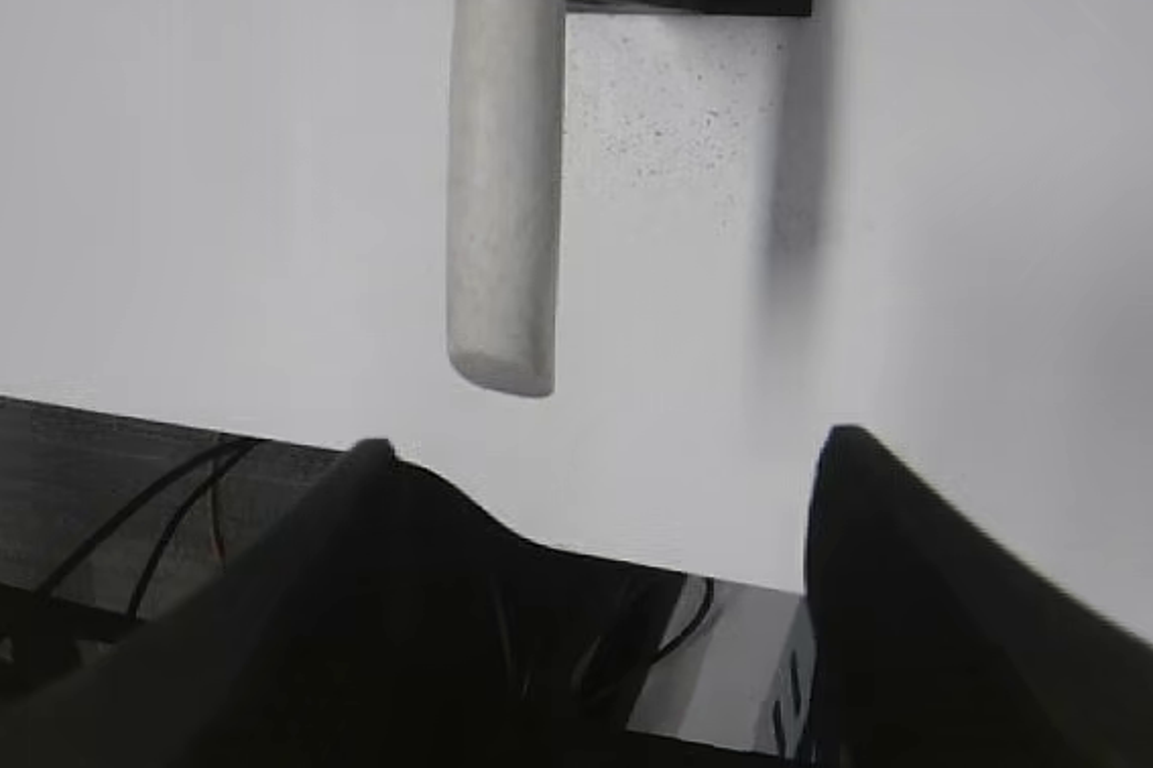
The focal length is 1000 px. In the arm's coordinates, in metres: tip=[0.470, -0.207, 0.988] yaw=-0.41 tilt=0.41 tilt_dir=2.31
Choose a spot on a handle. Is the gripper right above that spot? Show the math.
Handle: pixel (509, 23)
Spot straight below the gripper: (842, 225)
Offset right in the image ≈ -0.039 m
Offset up in the image ≈ 0.058 m
Image right, in the arm's axes = (cos(yaw), sin(yaw)) = (cos(-0.41), sin(-0.41)) = (0.917, -0.399)
Image up, in the arm's axes = (-sin(yaw), cos(yaw)) = (0.399, 0.917)
Move = offset right × image right + offset up × image up = -0.039 × (0.917, -0.399) + 0.058 × (0.399, 0.917) = (-0.013, 0.069) m
New position = tip + move = (0.470, -0.207) + (-0.013, 0.069) = (0.457, -0.138) m
Length of the move = √((-0.013)² + 0.069²) = 0.070 m
Lined up (within 0.02 m)? 0.070 ≥ 0.02, so no
